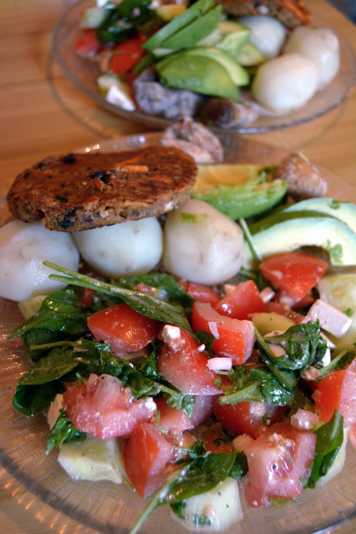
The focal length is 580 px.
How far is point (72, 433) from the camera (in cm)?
24.0
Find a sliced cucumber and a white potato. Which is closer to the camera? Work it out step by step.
Sliced cucumber: at (93, 459), depth ≈ 23.6 cm
White potato: at (122, 246), depth ≈ 30.6 cm
Depths: 23.6 < 30.6
Closer to the camera: sliced cucumber
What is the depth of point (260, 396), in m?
0.257
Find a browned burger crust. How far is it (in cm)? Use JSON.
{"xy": [103, 187], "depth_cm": 28.2}
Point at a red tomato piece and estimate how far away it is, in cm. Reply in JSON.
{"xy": [106, 407], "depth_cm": 23.8}
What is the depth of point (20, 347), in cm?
28.0
